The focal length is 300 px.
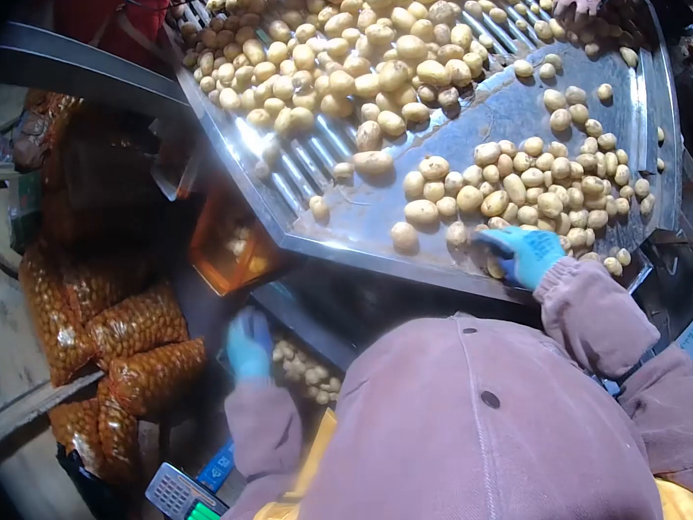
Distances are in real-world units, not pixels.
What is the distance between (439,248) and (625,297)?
1.001ft

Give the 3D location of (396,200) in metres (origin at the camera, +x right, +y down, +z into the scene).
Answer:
(0.080, -0.097, 0.479)

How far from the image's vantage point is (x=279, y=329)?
81.0 cm

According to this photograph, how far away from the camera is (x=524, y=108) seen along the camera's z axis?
0.40 meters

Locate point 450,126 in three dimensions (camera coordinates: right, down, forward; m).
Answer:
(0.163, -0.221, 0.435)

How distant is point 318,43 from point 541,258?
51.2 centimetres

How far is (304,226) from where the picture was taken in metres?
0.52

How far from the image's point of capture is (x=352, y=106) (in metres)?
0.46

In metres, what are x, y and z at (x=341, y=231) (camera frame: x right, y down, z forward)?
(-0.008, -0.047, 0.507)

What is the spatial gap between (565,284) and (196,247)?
0.85 metres

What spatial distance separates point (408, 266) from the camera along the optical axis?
45.7cm

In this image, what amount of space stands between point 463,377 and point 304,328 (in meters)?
0.50

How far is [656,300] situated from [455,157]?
1.33m

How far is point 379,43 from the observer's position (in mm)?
400

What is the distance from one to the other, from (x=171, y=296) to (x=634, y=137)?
1.98m

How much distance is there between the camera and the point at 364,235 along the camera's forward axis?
19.60 inches

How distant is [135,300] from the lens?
123.7cm

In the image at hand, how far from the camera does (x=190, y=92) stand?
1.546ft
